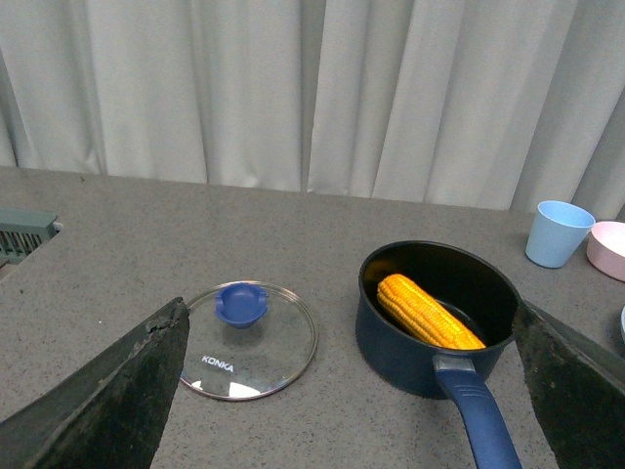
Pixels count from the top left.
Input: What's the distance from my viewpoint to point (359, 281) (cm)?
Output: Approx. 40.0 cm
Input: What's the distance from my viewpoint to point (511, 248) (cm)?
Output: Approx. 63.6 cm
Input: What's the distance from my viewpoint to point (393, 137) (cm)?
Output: Approx. 66.1 cm
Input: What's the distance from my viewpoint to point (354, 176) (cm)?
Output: Approx. 73.0 cm
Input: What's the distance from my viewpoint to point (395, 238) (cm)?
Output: Approx. 63.4 cm
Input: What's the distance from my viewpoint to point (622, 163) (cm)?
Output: Approx. 68.0 cm
